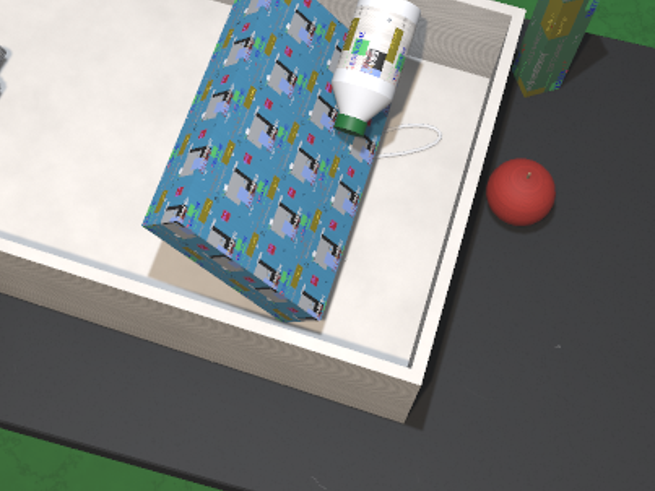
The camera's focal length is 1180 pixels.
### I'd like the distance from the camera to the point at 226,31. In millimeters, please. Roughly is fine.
1105 mm

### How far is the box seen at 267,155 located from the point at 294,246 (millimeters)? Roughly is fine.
88 mm

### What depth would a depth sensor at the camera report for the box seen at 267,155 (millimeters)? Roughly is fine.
1071 mm

